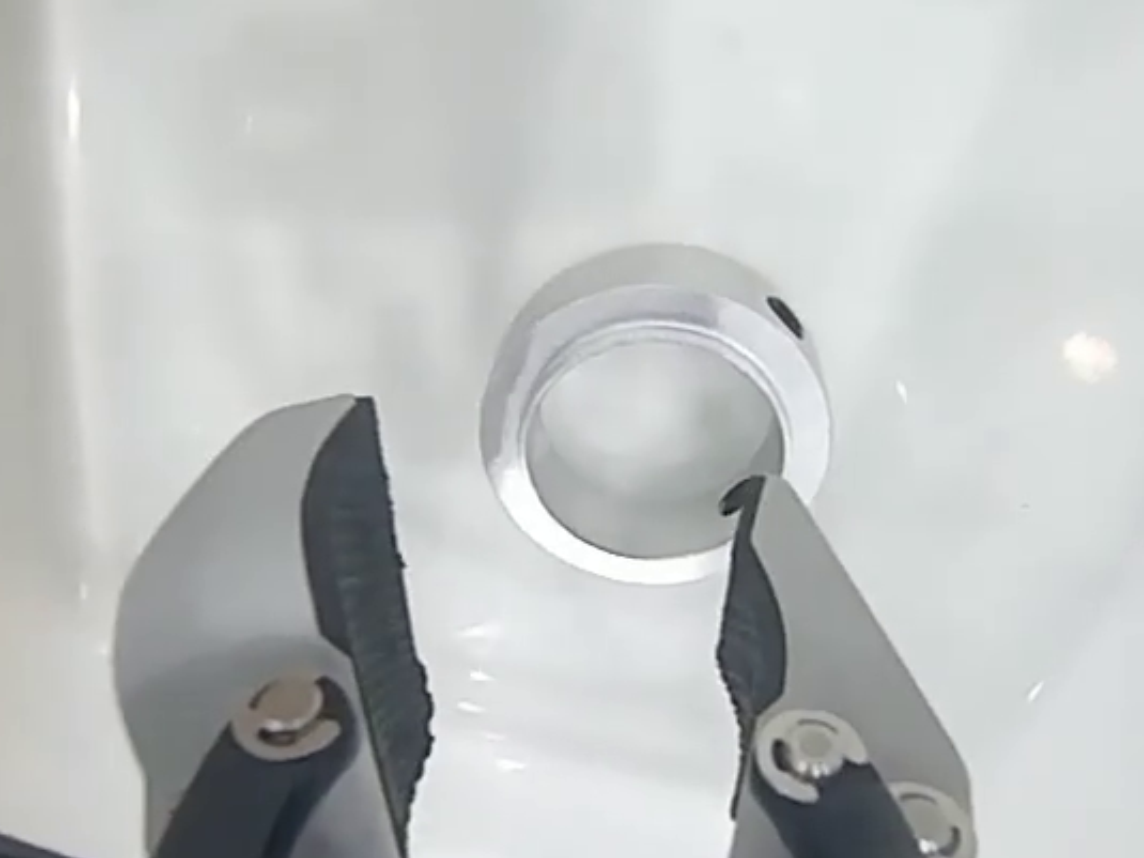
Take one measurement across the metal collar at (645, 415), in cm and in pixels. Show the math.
Actual size ≈ 5.1 cm
Endpoints: (513, 518), (787, 306)
Size in pixels = √((787 − 513)² + (518 − 306)²) = 346 px
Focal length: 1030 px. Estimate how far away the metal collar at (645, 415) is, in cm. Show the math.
Depth = focal length × actual size / size in pixels = 1030 × 5.1 / 346 = 15.2 cm
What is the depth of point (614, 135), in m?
0.135
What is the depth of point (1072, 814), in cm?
16.9
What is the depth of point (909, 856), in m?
0.080
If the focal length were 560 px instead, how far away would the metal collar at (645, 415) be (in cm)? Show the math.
Depth = focal length × actual size / size in pixels = 560 × 5.1 / 346 = 8.3 cm
